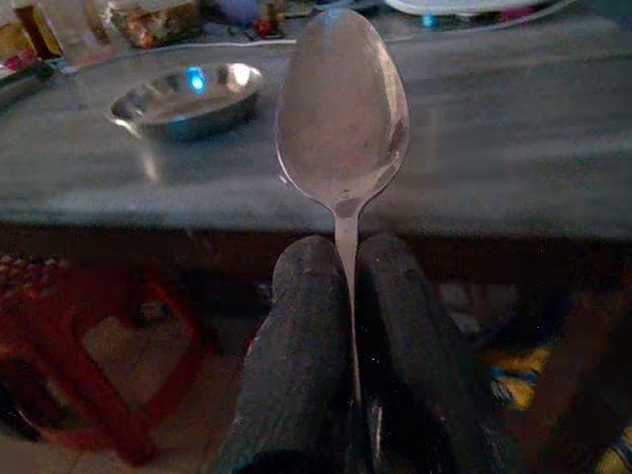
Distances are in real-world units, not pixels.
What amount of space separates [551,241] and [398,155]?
11.8 cm

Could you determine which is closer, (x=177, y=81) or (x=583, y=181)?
(x=583, y=181)

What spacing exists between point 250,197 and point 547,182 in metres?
0.174

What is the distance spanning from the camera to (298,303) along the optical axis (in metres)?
0.069

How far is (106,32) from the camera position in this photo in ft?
2.066

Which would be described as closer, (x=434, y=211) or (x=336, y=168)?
(x=336, y=168)

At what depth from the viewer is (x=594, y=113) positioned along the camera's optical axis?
0.267m

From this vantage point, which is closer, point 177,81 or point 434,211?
point 434,211

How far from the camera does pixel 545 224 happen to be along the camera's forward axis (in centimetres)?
19.7

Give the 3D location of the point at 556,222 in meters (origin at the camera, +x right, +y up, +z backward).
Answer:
(0.120, 0.004, -0.196)

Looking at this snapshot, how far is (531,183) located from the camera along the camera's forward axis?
0.718 ft

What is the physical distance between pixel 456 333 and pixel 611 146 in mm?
236

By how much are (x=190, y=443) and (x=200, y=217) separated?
2.604 feet

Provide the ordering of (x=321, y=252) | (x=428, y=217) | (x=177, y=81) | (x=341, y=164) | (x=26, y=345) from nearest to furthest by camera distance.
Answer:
(x=321, y=252), (x=341, y=164), (x=428, y=217), (x=177, y=81), (x=26, y=345)

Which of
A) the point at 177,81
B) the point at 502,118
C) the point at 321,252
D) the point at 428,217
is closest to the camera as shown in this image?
the point at 321,252

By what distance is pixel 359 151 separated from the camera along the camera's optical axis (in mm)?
125

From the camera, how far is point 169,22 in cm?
61.9

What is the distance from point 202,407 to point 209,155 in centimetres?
77.5

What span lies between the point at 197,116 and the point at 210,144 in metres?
0.026

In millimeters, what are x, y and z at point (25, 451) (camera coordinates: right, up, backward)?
(-656, -500, -901)

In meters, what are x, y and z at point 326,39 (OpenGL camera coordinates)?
(0.004, 0.063, -0.131)

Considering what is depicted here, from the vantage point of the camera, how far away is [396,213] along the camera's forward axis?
0.217 meters

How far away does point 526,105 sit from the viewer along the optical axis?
289 mm
